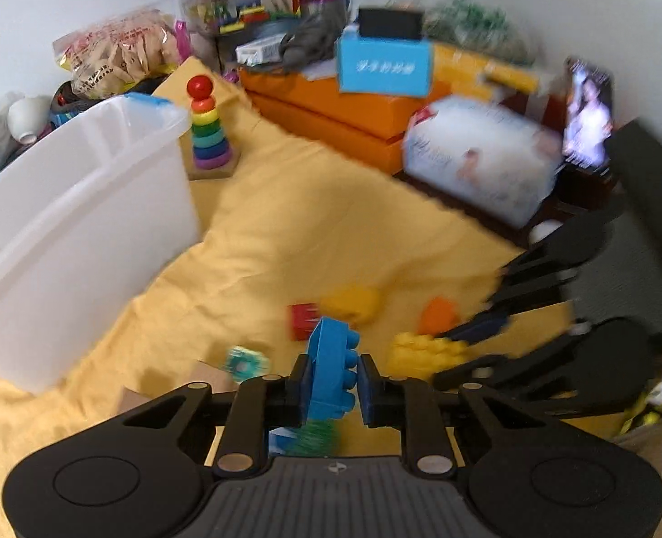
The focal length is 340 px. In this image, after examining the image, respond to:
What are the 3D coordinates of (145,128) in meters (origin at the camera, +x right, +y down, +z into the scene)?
(-0.171, -0.132, 0.259)

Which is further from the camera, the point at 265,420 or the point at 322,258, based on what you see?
the point at 322,258

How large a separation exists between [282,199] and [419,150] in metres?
0.16

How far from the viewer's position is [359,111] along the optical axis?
1.144ft

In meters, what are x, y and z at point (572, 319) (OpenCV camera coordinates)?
(0.122, 0.024, 0.137)

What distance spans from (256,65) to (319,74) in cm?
8.2

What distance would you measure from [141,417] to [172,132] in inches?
7.95

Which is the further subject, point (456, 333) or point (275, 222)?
point (275, 222)

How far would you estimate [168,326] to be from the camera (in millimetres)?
248

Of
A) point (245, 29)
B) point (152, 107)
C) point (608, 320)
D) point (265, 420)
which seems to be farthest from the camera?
point (245, 29)

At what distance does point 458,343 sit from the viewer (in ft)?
0.68

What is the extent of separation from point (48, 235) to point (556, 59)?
615mm

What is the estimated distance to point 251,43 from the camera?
0.41m

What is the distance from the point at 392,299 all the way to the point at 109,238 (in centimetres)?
22.3

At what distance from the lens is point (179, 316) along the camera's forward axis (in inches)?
9.98

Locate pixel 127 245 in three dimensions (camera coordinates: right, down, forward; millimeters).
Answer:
(-160, -20, 230)

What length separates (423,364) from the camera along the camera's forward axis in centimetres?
20.3

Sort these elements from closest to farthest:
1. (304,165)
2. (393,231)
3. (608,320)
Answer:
(608,320) → (393,231) → (304,165)

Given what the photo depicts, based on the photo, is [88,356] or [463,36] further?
[463,36]

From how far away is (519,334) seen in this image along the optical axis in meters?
0.23

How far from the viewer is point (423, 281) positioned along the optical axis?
268 mm

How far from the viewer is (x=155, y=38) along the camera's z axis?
16.60 inches

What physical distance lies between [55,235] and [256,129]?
32.3cm
